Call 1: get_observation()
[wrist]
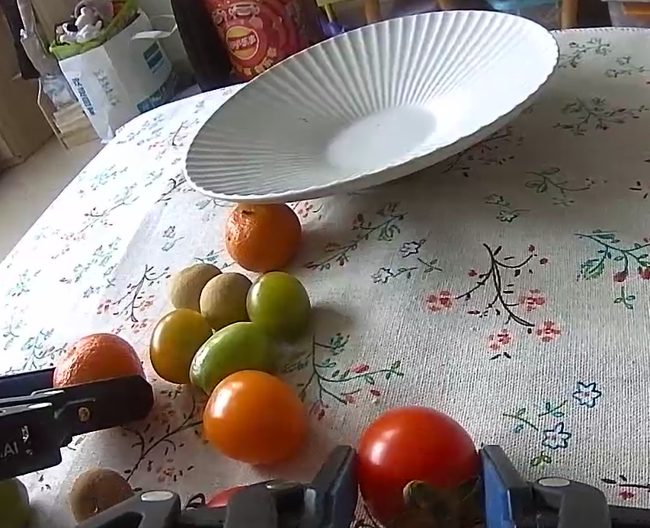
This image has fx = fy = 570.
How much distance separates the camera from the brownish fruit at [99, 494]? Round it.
around 18 cm
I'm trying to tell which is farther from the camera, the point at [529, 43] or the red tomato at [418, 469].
the point at [529, 43]
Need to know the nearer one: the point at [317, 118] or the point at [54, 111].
the point at [317, 118]
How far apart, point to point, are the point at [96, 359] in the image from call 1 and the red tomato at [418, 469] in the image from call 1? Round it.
around 15 cm
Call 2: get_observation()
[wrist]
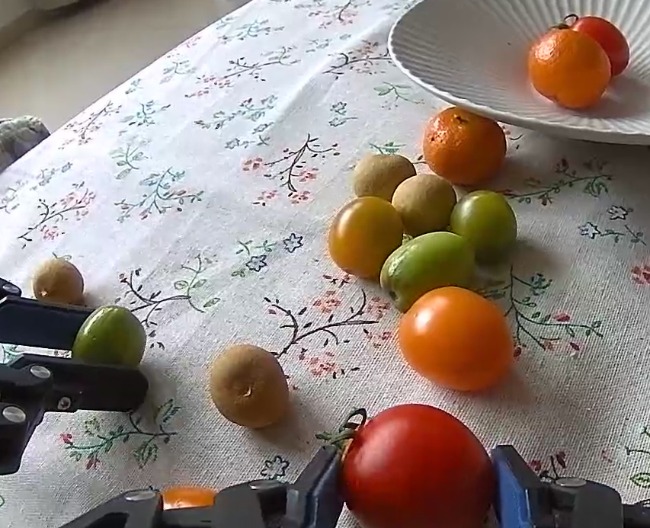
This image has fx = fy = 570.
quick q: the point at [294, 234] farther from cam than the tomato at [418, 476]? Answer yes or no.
yes
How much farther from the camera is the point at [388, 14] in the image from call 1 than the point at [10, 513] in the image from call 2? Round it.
106 cm
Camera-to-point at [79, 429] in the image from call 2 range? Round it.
around 20 cm
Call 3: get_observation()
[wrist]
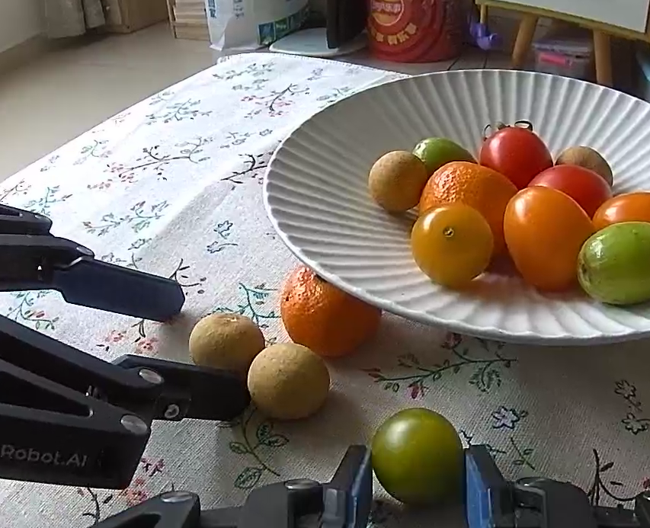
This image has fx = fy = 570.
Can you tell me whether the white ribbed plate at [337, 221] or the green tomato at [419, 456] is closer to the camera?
the green tomato
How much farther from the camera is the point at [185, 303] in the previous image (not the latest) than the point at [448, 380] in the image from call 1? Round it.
5 cm
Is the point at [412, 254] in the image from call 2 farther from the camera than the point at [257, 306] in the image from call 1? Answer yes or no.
no
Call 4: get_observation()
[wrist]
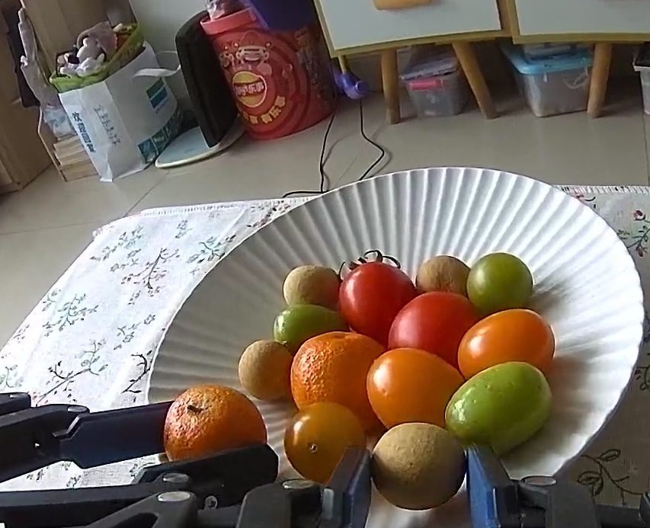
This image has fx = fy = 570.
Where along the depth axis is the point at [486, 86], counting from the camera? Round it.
around 112 cm
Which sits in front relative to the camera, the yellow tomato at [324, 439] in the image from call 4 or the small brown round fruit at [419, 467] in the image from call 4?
the small brown round fruit
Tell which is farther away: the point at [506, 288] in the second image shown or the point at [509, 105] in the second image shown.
the point at [509, 105] in the second image shown
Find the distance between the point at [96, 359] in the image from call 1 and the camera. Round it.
around 22 cm
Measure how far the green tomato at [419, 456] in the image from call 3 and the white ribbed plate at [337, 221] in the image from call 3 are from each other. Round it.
around 12 cm
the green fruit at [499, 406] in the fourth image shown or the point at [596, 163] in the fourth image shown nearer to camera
the green fruit at [499, 406] in the fourth image shown
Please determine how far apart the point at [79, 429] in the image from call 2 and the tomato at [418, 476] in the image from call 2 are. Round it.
around 15 cm
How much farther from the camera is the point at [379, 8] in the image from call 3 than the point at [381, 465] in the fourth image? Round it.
118 cm
